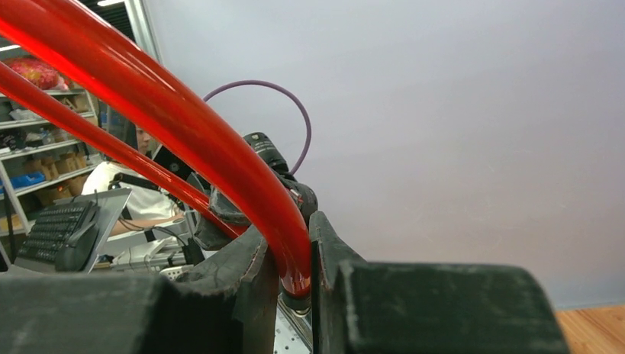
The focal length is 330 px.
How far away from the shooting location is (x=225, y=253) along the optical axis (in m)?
0.091

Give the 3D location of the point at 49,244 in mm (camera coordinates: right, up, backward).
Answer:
(-519, -133, -635)

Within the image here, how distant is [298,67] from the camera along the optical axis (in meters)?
0.671

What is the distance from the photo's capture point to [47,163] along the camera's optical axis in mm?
3709

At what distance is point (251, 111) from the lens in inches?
27.75

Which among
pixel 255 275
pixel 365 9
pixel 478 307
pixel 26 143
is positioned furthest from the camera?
pixel 26 143

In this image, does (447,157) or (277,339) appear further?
(447,157)

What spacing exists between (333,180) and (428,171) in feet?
0.676

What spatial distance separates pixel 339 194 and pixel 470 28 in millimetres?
419

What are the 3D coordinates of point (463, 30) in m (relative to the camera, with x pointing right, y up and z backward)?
(0.291, 0.283, -0.628)

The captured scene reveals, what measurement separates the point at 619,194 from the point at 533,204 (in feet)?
0.555

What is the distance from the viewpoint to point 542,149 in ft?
2.219

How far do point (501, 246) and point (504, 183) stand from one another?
149mm

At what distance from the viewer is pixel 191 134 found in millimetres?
67

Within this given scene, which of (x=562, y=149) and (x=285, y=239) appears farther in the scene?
(x=562, y=149)

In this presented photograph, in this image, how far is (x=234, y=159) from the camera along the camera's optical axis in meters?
0.073

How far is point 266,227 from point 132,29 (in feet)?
2.366

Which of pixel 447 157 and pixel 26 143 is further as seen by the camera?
pixel 26 143

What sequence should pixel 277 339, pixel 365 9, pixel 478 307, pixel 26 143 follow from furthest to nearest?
pixel 26 143 → pixel 365 9 → pixel 277 339 → pixel 478 307

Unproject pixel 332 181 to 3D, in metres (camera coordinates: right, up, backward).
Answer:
(0.044, -0.009, -0.730)

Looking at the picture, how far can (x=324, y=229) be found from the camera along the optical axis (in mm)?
114

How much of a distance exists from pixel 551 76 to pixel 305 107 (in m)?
0.487

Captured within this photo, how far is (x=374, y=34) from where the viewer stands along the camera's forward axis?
64.3cm
